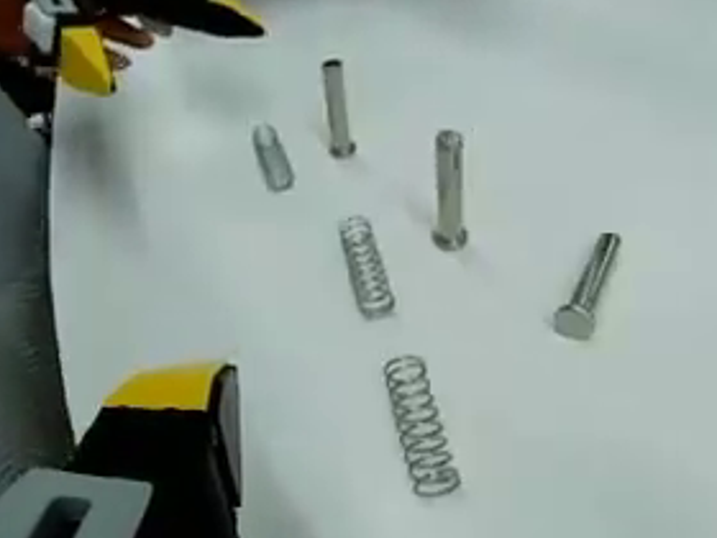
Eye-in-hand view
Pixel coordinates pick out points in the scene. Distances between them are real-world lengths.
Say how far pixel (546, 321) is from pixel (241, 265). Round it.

0.15 metres.

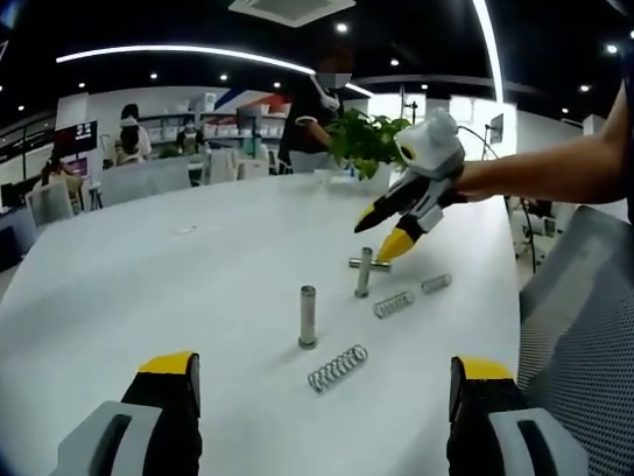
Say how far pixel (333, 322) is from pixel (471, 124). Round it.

5.30 metres.

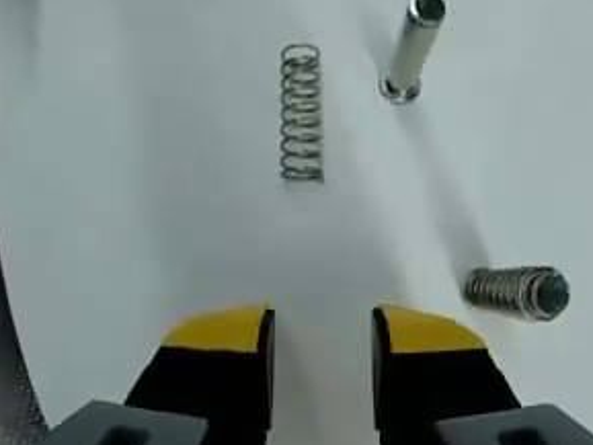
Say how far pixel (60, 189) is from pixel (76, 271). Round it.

0.04 metres.

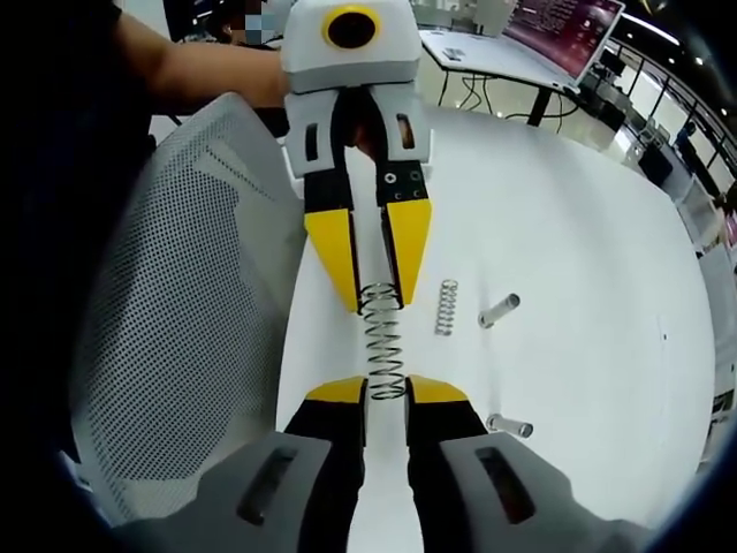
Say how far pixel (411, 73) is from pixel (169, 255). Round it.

0.21 metres.

